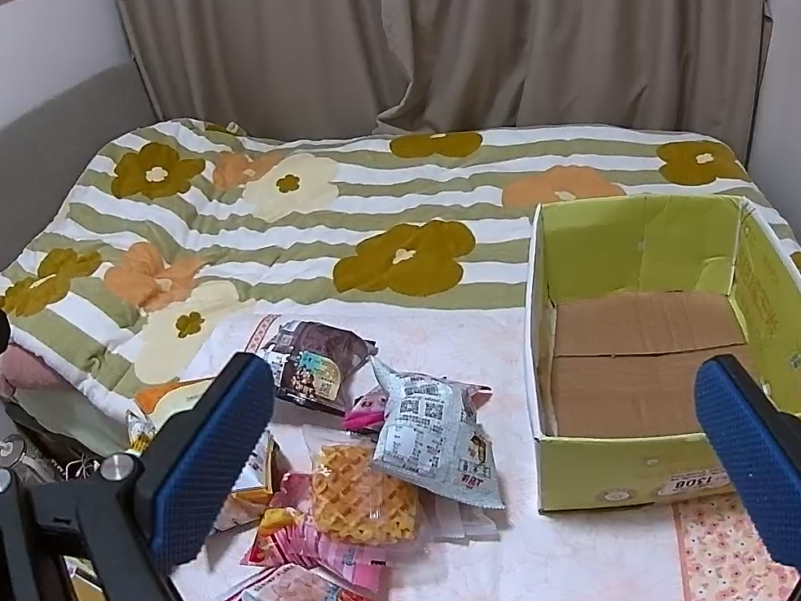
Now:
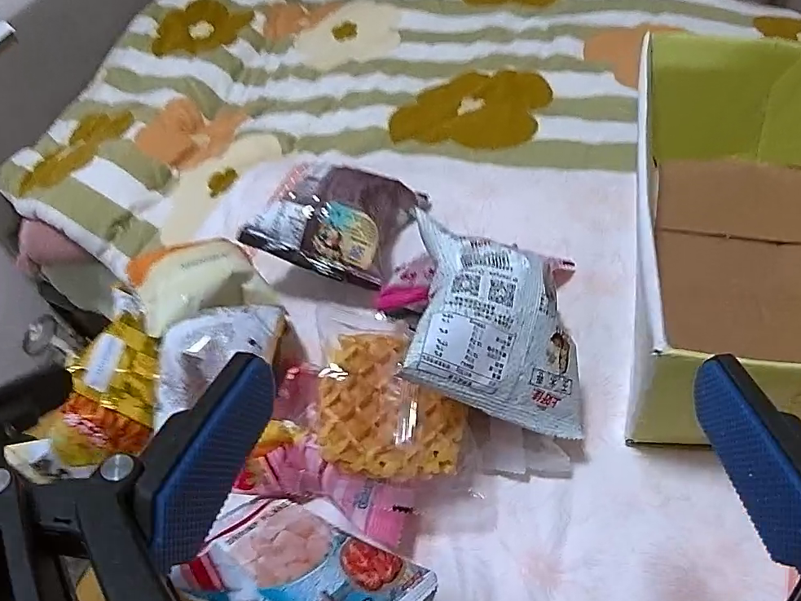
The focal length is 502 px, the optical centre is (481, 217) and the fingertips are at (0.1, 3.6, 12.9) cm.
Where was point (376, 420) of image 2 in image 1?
[354, 502]
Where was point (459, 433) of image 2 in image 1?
[414, 510]
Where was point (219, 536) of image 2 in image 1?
[248, 586]
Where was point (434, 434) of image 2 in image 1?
[396, 510]
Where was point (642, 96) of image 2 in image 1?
[531, 259]
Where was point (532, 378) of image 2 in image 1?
[459, 466]
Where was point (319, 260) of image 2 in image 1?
[297, 395]
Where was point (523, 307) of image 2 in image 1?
[449, 419]
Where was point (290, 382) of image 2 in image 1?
[285, 482]
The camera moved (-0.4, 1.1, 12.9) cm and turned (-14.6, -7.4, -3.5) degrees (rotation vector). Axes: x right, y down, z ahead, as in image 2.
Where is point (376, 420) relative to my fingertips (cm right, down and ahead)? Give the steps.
Same point in image 1: (354, 502)
Lens distortion: too large to triangulate
Depth by eye: about 24.2 cm
Right of the camera: about -5.4 cm
Down from the camera: about 10.5 cm
From the fingertips = (right, down, depth) - fingertips = (-5.4, 10.5, 24.2) - (0.1, 3.6, 12.9) = (-5.5, 6.9, 11.3) cm
Between the fingers? no
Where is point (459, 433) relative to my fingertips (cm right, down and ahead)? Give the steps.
Same point in image 1: (414, 510)
Lens distortion: too large to triangulate
Depth by eye: about 25.9 cm
Right of the camera: about -1.2 cm
Down from the camera: about 11.9 cm
From the fingertips = (right, down, depth) - fingertips = (-1.2, 11.9, 25.9) - (0.1, 3.6, 12.9) = (-1.3, 8.3, 13.0) cm
Between the fingers? no
